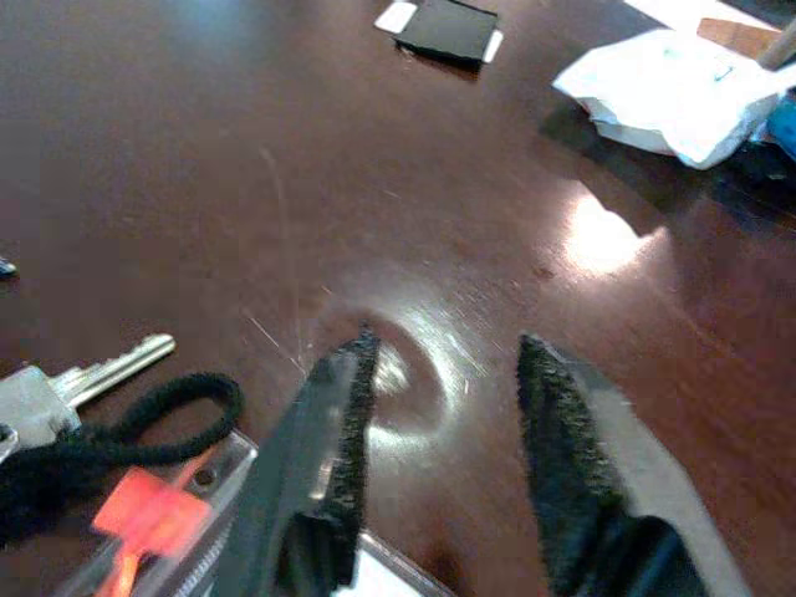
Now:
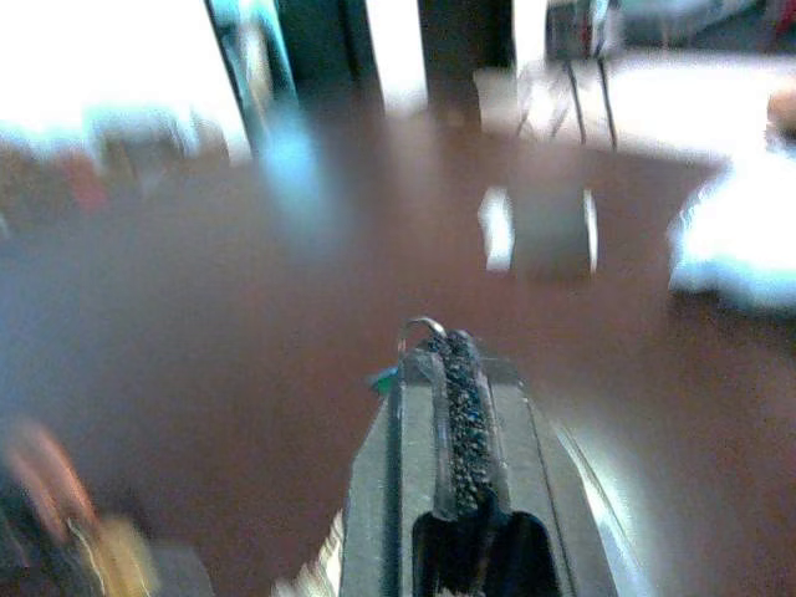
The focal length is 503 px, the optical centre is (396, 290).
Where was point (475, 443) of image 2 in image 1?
on the gripper
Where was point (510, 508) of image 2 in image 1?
on the gripper
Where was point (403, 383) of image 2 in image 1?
on the gripper
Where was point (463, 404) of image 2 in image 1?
on the gripper
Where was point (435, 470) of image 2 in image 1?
moved
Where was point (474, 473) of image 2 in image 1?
on the gripper
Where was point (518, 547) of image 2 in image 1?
on the gripper
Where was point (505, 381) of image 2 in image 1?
on the gripper
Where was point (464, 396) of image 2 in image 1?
on the gripper
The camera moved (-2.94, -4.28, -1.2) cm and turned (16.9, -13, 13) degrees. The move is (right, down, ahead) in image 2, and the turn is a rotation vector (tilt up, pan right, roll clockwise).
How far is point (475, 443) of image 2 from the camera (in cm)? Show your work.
In image 1: it moves with the camera, so can't triangulate
Depth ≈ 7.3 cm
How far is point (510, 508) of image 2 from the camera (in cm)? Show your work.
In image 1: it moves with the camera, so can't triangulate
Depth ≈ 6.5 cm
